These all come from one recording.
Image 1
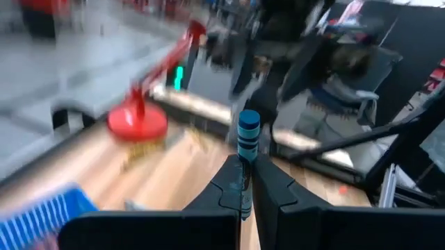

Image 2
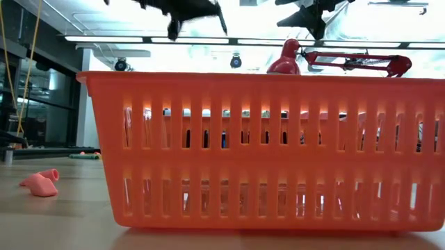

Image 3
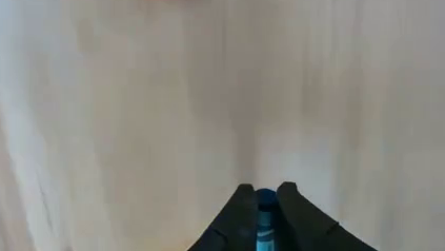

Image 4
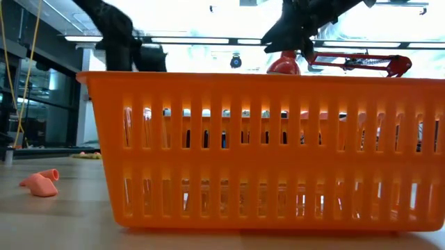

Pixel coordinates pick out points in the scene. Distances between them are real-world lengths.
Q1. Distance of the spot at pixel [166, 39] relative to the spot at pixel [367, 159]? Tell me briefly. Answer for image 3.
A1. Just about 9.4 centimetres.

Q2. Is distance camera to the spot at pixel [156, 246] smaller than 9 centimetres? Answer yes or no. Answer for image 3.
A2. No

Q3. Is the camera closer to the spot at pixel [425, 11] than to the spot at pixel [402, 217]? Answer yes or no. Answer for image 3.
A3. Yes

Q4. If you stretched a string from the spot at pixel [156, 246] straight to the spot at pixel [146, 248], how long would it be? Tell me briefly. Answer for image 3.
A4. That's roughly 0.5 centimetres.

